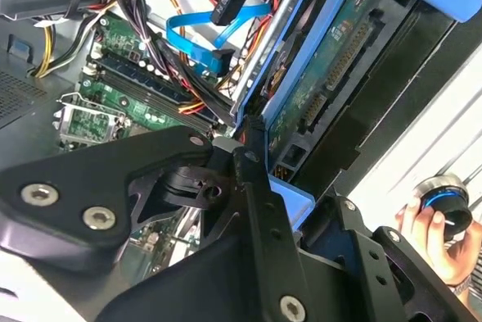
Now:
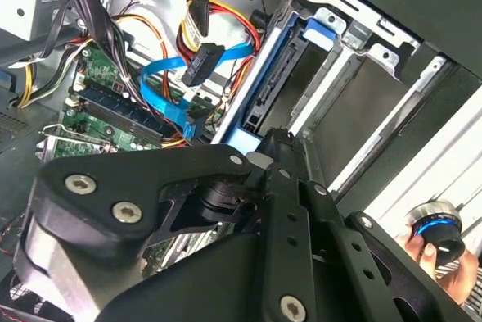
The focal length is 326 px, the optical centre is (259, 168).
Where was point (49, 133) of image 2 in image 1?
[66, 101]
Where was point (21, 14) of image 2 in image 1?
out of view
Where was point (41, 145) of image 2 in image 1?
[58, 114]
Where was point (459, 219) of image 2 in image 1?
[466, 192]
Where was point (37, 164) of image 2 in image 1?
[53, 135]
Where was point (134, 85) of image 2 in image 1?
[153, 47]
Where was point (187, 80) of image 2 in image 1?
[216, 17]
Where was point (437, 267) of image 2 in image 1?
[444, 239]
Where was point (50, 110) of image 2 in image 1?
[66, 81]
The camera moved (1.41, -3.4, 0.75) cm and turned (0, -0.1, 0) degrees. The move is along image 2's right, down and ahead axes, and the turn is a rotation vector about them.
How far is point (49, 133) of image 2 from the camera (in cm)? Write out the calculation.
Same point in image 1: (66, 101)
Lens distortion: small
Without the rotation = (66, 101) rotated by (0, 0.1, 0) degrees = (67, 101)
Shift in y = 101 - 133 = -32 px
Pixels from centre = 101 - 168 = -67 px
Depth = (focal length · move down - pixels from centre · move ahead) / shift = (326 · (-3.4) - (-67) · 0.75) / (-32) = (-1108.4 - (-50.25)) / (-32) = -1058.15 / (-32) = 33.1 cm
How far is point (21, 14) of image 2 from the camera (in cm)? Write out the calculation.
Same point in image 1: out of view, so can't triangulate
Estimated depth ≈ 16.6 cm
